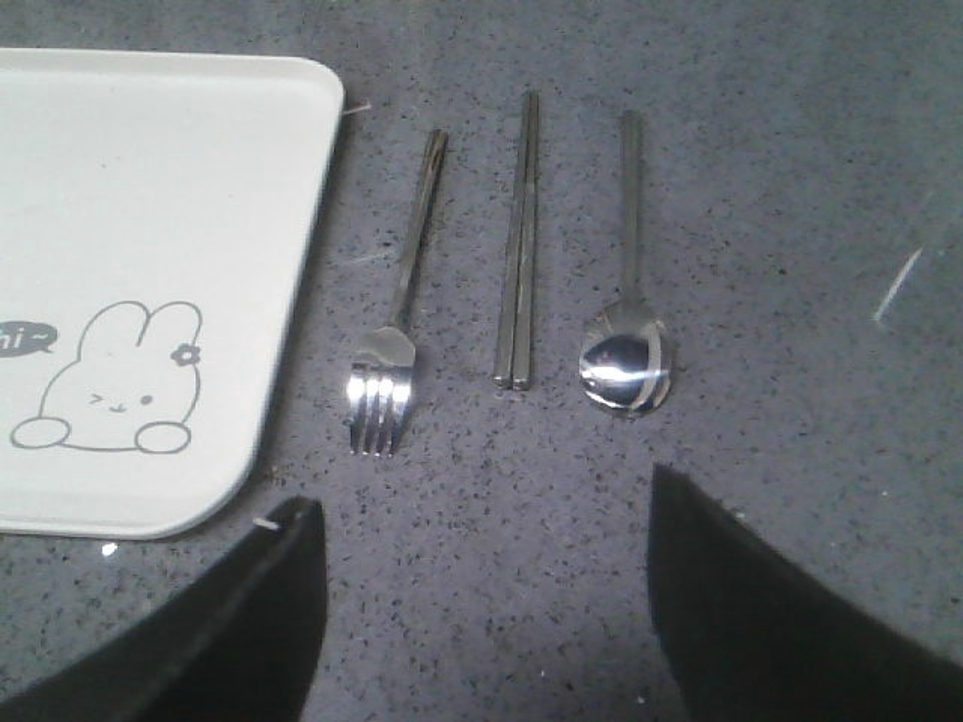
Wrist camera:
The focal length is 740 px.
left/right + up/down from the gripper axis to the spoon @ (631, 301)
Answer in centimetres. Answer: Go 6.1 centimetres right and 2.2 centimetres down.
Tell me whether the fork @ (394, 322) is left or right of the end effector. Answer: Going by the photo, left.
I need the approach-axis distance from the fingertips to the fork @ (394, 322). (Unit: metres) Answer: Estimated 0.193 metres.
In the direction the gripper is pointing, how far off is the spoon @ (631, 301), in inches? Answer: Close to 7.9 inches.
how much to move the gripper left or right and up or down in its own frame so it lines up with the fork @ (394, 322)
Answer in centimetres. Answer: The gripper should go 3.9 centimetres left and 2.9 centimetres down.
